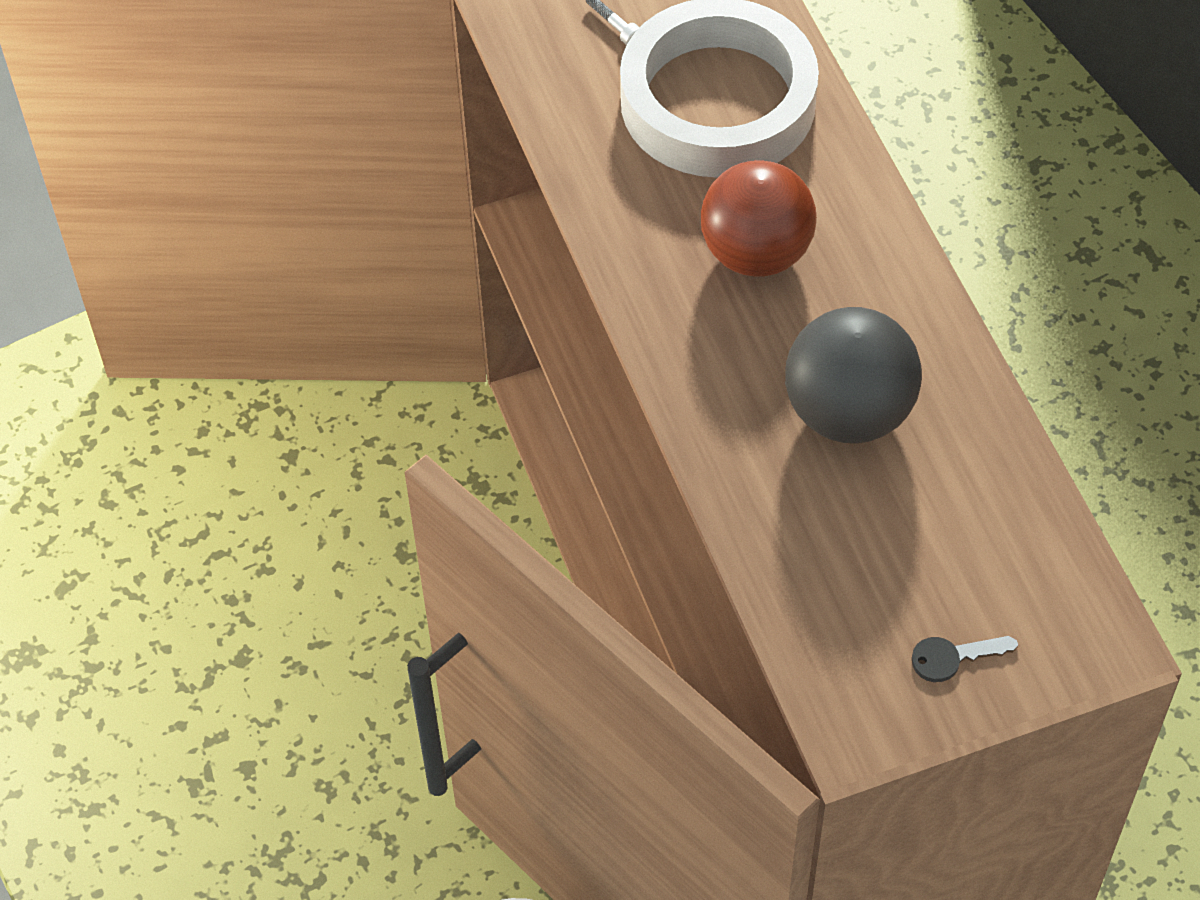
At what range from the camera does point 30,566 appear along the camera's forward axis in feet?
5.22

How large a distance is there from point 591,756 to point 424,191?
41.2 cm

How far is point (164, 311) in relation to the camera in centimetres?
160.1

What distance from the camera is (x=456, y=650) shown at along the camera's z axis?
1.27 m

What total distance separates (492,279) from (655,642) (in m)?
0.25

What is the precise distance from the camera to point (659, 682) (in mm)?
1114

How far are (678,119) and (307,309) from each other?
0.41 meters

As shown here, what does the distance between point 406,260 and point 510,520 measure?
0.601ft

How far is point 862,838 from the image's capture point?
44.39 inches

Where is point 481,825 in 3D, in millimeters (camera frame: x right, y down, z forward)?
(-70, 222, 1474)

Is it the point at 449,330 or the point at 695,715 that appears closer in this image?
the point at 695,715

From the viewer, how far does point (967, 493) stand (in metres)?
1.17

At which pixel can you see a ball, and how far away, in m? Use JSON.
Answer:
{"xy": [758, 218], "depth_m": 1.193}

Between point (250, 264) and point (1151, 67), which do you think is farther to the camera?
point (1151, 67)

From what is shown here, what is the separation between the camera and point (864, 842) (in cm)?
113.2

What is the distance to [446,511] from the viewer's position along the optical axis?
116.9cm

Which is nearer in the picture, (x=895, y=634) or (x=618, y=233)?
(x=895, y=634)

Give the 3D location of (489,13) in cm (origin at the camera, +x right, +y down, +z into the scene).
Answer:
(-5.9, -23.4, 133.6)
